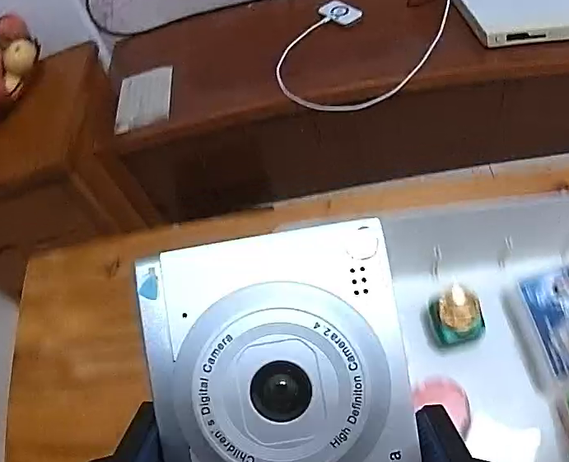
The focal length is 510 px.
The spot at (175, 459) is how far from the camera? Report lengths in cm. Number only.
9.1
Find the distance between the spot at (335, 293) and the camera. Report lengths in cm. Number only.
9.6
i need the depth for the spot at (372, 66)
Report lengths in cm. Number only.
94.7
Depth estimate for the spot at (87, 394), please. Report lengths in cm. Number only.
39.5
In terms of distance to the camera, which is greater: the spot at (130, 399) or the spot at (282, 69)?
spot at (282, 69)
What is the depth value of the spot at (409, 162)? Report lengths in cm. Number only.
113.9
